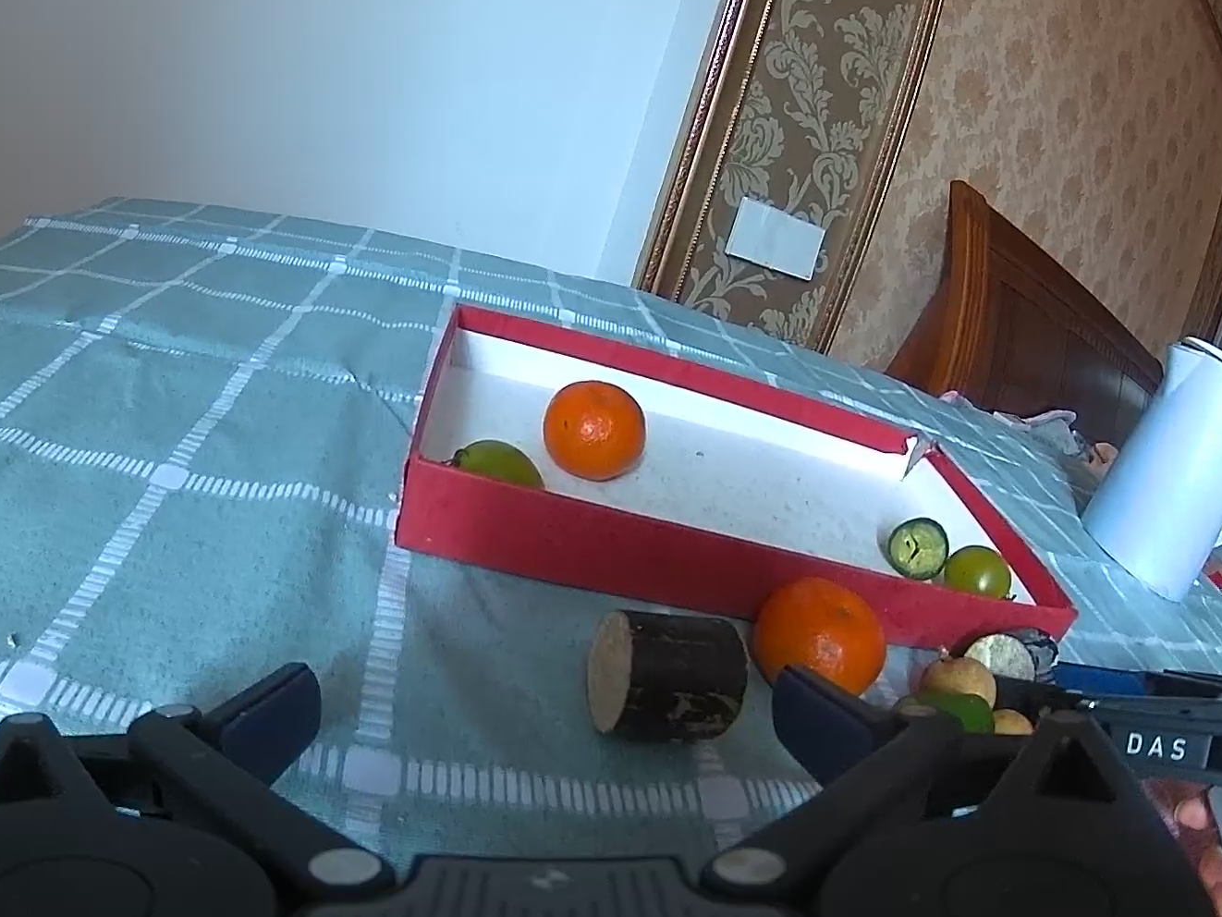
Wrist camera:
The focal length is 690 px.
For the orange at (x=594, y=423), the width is 43 mm.
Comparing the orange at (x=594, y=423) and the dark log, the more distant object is the orange.
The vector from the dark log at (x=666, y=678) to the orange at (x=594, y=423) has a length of 136 mm.
